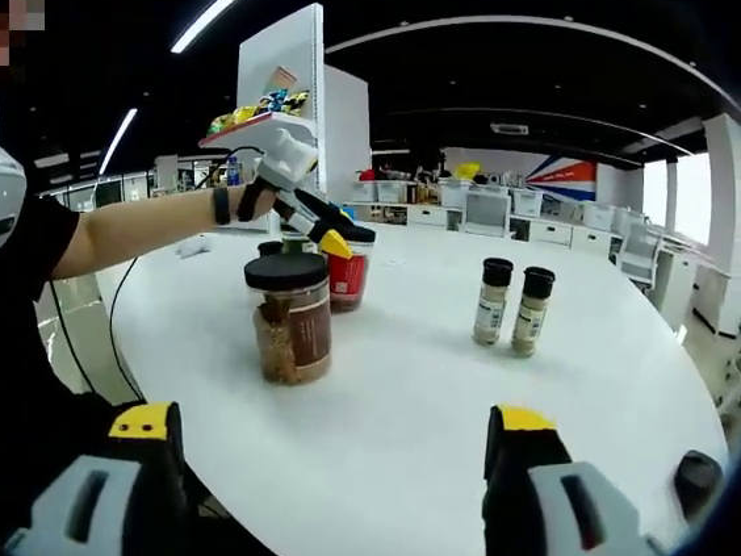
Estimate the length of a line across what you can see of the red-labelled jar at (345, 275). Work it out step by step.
Physical size ≈ 13.6 cm
Opposite edges: (338, 311), (355, 226)
Size in the image = √((355 - 338)² + (311 - 226)²) = 87 px
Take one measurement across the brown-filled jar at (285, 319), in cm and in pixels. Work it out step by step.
Physical size ≈ 7.7 cm
Opposite edges: (253, 323), (330, 315)
Size in the image = √((330 - 253)² + (323 - 315)²) = 77 px
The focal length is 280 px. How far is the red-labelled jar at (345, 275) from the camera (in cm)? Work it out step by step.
Depth = focal length · physical size / size in the image = 280 · 13.6 / 87 = 43.8 cm
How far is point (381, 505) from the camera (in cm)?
14.0
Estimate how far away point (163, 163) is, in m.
5.205
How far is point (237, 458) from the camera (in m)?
0.180
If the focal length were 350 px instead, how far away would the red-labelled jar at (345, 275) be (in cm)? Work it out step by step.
Depth = focal length · physical size / size in the image = 350 · 13.6 / 87 = 54.7 cm
